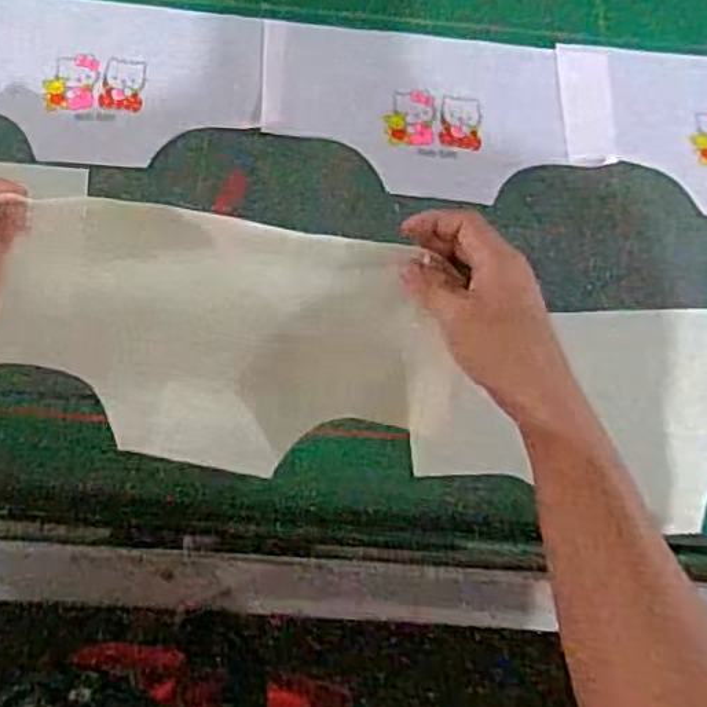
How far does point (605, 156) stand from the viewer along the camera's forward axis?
0.69m

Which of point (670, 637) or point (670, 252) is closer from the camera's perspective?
point (670, 637)

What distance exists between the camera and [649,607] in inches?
17.57

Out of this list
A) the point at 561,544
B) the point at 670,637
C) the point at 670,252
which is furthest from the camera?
the point at 670,252

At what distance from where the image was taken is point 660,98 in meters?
0.72

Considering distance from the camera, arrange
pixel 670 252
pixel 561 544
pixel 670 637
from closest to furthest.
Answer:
pixel 670 637 → pixel 561 544 → pixel 670 252

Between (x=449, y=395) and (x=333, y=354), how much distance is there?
0.409ft

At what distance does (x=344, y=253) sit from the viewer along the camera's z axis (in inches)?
20.43

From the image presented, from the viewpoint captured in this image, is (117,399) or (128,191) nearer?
(117,399)

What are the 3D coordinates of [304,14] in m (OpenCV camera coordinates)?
(-0.056, -0.406, 0.902)

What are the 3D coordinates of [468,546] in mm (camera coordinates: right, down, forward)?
(77, 133, 619)

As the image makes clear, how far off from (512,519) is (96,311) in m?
0.33

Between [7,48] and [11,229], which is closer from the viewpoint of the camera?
[11,229]

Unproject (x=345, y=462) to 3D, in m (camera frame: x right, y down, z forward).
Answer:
(-0.009, 0.078, 0.621)

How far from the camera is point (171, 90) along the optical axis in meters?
0.63

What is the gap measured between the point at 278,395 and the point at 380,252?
11.4cm

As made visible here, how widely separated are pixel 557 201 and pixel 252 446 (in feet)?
1.11

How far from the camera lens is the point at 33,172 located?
0.58 m

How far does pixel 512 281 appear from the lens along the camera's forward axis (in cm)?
49.6

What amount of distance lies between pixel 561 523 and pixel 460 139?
33.0 centimetres

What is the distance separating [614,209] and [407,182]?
0.17 metres

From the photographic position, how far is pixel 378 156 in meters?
0.66

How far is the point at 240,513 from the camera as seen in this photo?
1.965 feet
